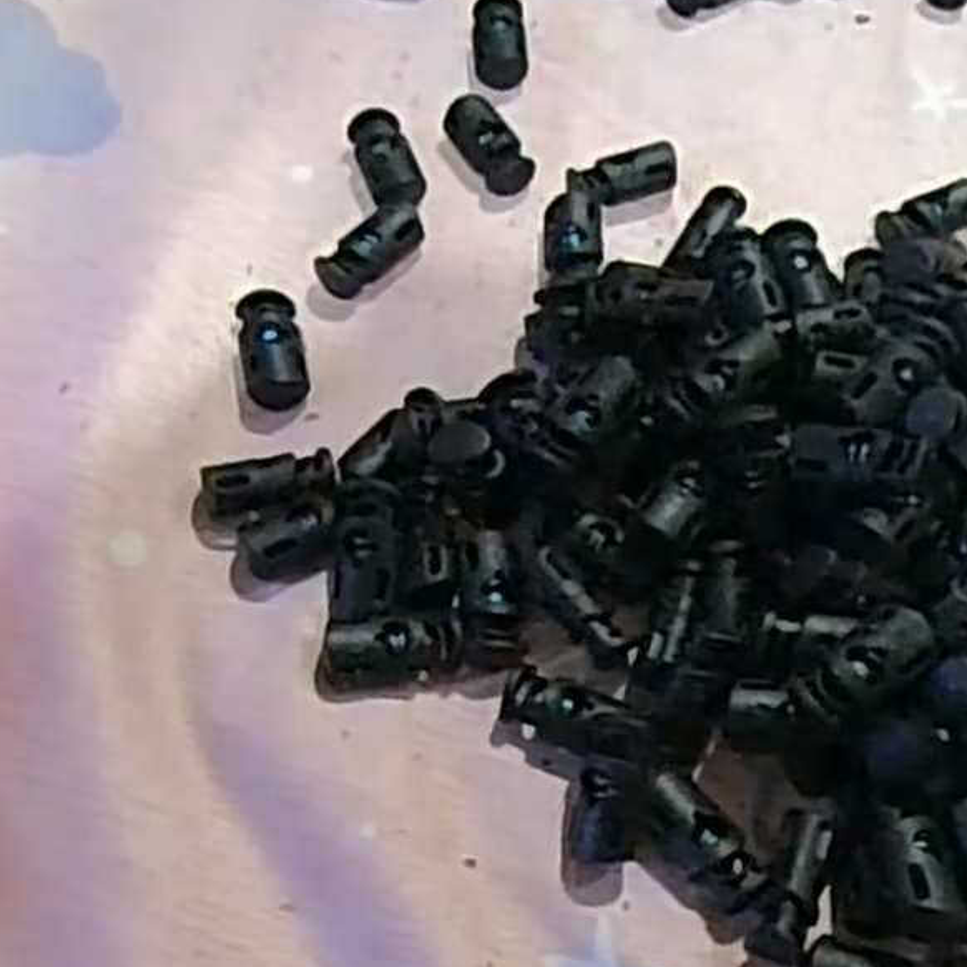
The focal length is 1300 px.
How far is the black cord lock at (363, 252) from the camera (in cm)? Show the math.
Edge pixels: (323, 290), (419, 213)
Real size ≈ 2.9 cm
Apparent size = sqrt((419 - 323)^2 + (290 - 213)^2) = 123 px
Depth = focal length * real size / apparent size = 1300 * 2.9 / 123 = 30.7 cm
